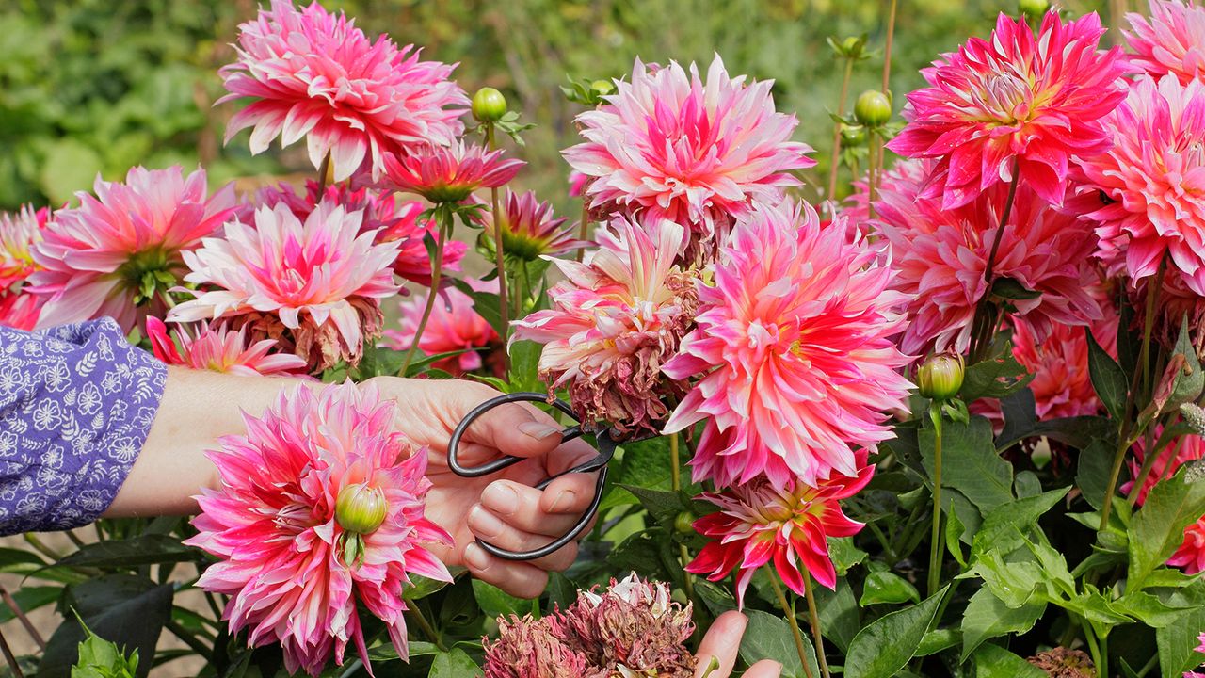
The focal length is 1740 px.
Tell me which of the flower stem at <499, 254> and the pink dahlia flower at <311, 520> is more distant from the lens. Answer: The flower stem.
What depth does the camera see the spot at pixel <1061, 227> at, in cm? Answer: ~75.7 cm.
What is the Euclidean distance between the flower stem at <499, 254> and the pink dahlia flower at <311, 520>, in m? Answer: ~0.212 m.
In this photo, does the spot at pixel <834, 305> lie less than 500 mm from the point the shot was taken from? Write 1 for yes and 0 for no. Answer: 0
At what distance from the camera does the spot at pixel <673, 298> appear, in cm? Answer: ~68.6 cm.
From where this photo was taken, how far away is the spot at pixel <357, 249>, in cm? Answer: ~84.1 cm.
